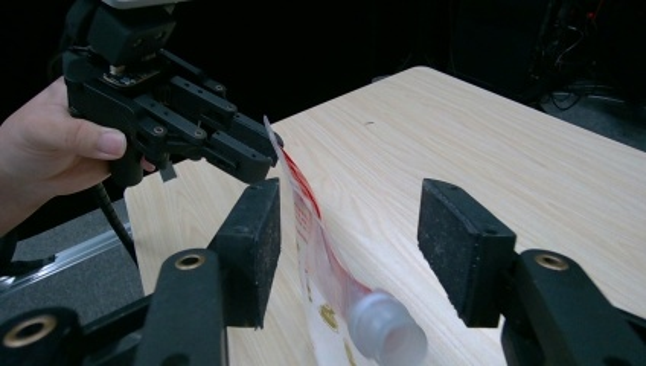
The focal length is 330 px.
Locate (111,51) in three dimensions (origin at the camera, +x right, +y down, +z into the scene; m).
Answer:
(-0.121, -0.075, 0.188)

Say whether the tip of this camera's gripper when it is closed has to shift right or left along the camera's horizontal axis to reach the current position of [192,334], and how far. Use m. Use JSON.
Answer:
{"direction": "left", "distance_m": 0.027}

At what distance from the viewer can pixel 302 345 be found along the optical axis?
0.292 meters

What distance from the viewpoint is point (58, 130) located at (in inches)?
7.80

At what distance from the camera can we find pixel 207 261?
63 mm

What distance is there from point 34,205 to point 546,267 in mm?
327

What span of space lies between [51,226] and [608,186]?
1.615 metres

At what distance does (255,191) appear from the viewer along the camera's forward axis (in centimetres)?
8.9

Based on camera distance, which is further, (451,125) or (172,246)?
(451,125)

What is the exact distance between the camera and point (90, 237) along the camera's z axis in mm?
1254

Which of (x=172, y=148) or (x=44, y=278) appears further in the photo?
(x=44, y=278)

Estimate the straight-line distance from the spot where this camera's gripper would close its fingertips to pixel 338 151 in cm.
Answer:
38.6

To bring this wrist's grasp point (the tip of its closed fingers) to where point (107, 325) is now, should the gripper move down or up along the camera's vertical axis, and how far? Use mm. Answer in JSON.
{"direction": "down", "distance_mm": 18}

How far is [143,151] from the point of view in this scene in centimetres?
19.5

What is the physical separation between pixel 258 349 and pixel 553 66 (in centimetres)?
188.1

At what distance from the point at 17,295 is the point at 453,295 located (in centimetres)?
152.1

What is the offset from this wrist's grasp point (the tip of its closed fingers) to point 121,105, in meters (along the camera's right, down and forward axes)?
(-0.124, -0.051, 0.076)

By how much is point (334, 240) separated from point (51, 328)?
1.086ft

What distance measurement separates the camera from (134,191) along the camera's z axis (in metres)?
0.482

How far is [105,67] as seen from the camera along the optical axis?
0.198 m

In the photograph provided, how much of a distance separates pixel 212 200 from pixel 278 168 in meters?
0.101

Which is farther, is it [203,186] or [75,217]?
[75,217]

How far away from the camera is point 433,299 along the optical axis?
309 millimetres

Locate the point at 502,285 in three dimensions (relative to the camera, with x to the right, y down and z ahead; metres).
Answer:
(0.040, 0.023, 0.073)

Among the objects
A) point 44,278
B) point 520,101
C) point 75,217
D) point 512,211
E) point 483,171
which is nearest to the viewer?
point 512,211

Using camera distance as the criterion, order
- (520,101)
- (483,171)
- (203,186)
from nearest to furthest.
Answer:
(483,171)
(203,186)
(520,101)

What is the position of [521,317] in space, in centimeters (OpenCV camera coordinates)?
(4.0, 2.7, 6.6)
